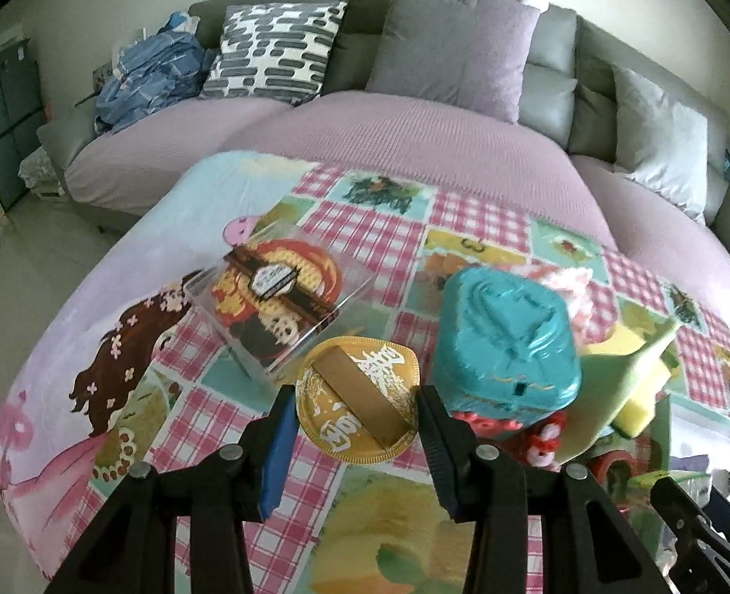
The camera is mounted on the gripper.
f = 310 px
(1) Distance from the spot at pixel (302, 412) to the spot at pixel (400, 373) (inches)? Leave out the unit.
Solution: 1.6
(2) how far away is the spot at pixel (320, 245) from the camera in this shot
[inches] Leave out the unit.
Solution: 8.7
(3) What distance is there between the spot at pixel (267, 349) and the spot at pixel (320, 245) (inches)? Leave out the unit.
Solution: 3.5
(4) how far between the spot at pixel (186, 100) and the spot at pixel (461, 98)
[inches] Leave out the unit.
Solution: 34.0
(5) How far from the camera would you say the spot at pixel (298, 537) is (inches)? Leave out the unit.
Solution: 5.7
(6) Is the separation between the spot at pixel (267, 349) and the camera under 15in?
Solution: yep
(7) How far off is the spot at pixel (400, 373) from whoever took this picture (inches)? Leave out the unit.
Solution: 4.6
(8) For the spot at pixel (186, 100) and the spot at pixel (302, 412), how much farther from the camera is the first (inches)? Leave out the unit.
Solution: 26.4
